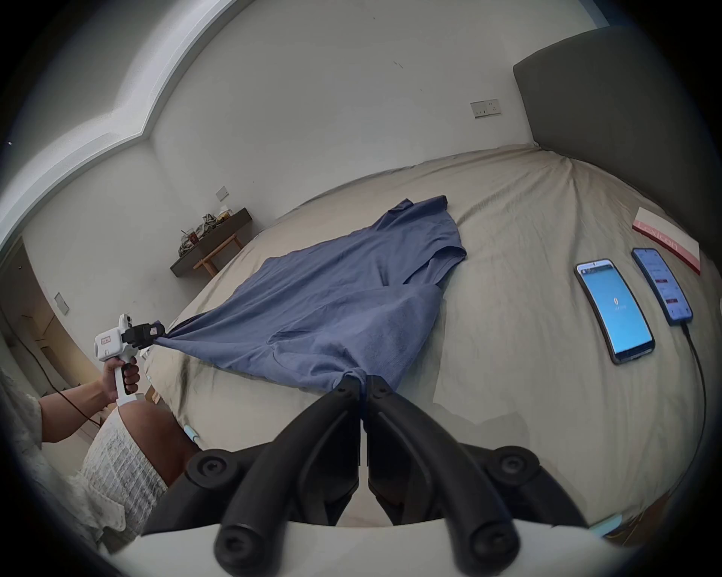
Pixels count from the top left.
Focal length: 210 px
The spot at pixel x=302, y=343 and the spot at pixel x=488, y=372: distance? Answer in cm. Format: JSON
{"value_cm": 22.2}
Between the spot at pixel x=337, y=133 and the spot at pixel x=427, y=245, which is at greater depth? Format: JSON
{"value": "spot at pixel x=337, y=133"}
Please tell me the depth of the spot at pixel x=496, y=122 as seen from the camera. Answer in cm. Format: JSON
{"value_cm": 80.9}
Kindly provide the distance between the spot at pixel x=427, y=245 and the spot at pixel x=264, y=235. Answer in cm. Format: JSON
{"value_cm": 122.0}
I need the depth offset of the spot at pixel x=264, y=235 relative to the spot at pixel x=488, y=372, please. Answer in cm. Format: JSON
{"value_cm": 110.9}
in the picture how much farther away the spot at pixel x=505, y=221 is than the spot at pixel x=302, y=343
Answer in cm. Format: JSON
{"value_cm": 8.5}
